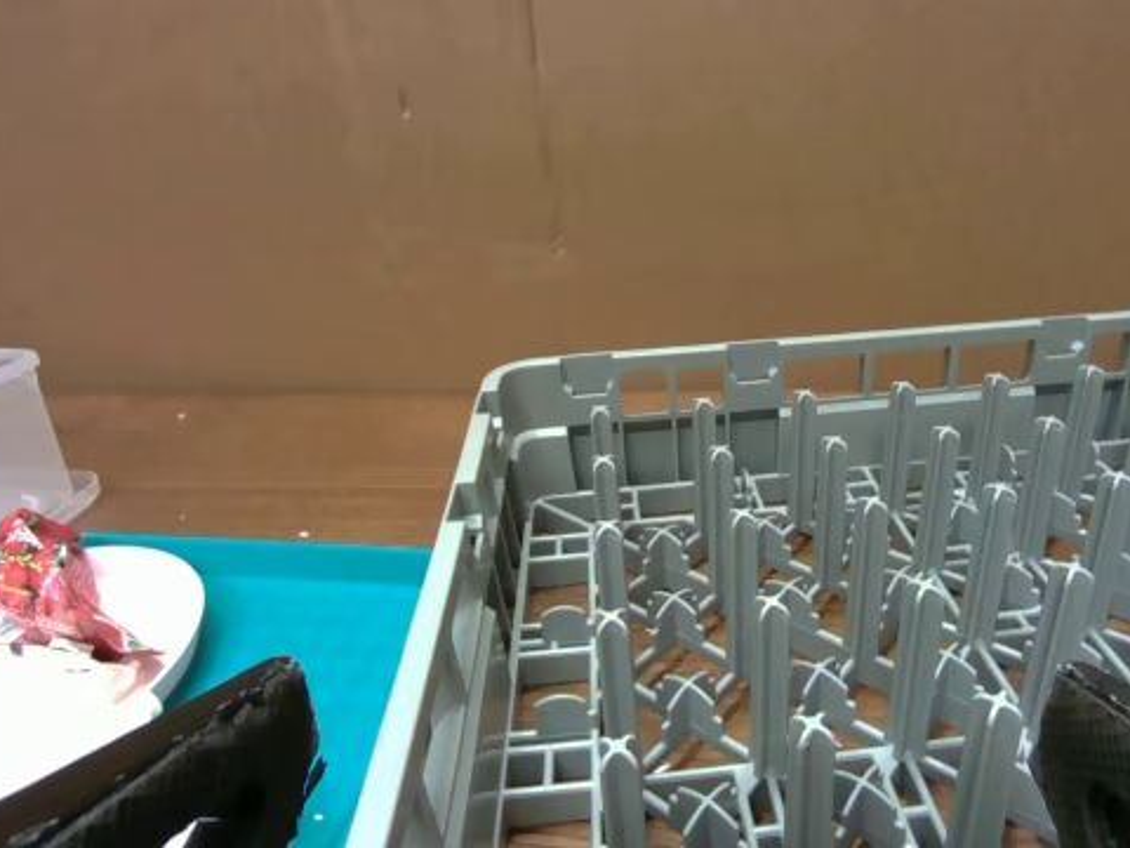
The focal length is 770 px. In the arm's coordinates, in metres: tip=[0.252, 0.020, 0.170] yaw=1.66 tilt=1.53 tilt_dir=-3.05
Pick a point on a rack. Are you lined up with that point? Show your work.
Rack: pixel (916, 587)
Going straight down, the gripper lands: below the picture
Offset right in the picture ≈ 0.075 m
Offset up in the picture ≈ 0.132 m
Picture right, in the arm's axes = (cos(yaw), sin(yaw)) = (cos(1.66), sin(1.66)) = (-0.089, 0.996)
Picture up, in the arm's axes = (-sin(yaw), cos(yaw)) = (-0.996, -0.089)
Move = offset right × picture right + offset up × picture up = 0.075 × (-0.089, 0.996) + 0.132 × (-0.996, -0.089) = (-0.138, 0.063) m
New position = tip + move = (0.252, 0.020) + (-0.138, 0.063) = (0.114, 0.083) m
Distance to move = √((-0.138)² + 0.063²) = 0.152 m
Lined up (within 0.02 m)? 0.152 ≥ 0.02, so no
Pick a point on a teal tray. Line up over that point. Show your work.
Teal tray: pixel (281, 615)
Going straight down, the gripper lands: below the picture
Offset right in the picture ≈ -0.214 m
Offset up in the picture ≈ 0.235 m
Picture right, in the arm's axes = (cos(yaw), sin(yaw)) = (cos(1.66), sin(1.66)) = (-0.089, 0.996)
Picture up, in the arm's axes = (-sin(yaw), cos(yaw)) = (-0.996, -0.089)
Move = offset right × picture right + offset up × picture up = -0.214 × (-0.089, 0.996) + 0.235 × (-0.996, -0.089) = (-0.215, -0.234) m
New position = tip + move = (0.252, 0.020) + (-0.215, -0.234) = (0.037, -0.214) m
Distance to move = √((-0.215)² + (-0.234)²) = 0.318 m
Lined up before moving (within 0.02 m)? 0.318 ≥ 0.02, so no
